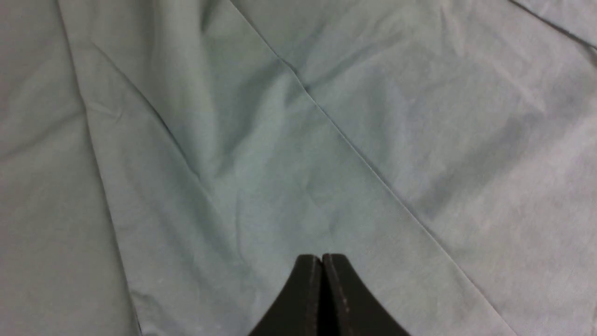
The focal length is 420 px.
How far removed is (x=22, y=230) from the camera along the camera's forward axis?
29.1 cm

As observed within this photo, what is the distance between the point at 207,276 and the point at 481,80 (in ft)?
0.770

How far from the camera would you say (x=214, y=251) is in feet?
0.934

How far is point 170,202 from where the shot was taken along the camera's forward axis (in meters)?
0.291

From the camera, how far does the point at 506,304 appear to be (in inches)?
11.07

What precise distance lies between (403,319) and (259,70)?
0.199m

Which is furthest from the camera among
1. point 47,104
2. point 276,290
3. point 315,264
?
point 47,104

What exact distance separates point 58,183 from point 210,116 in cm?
11.5

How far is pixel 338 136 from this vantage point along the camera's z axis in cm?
29.9

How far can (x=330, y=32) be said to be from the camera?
0.309m

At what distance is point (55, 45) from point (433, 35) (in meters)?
0.277

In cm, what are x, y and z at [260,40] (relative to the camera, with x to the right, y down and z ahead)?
(-3.4, -9.8, 30.9)

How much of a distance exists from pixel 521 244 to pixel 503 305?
43 mm

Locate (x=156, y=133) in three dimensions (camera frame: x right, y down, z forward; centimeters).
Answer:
(-10.7, -3.0, 30.1)

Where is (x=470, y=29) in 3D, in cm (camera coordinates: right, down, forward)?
(11.9, -10.6, 31.0)

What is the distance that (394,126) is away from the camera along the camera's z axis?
29.9 cm

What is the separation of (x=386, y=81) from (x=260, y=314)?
0.183 meters

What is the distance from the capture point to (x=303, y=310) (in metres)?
0.084

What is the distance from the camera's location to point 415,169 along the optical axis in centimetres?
29.5

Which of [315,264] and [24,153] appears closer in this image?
[315,264]

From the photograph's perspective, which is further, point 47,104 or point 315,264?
point 47,104

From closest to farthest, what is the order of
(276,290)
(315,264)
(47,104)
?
(315,264)
(276,290)
(47,104)
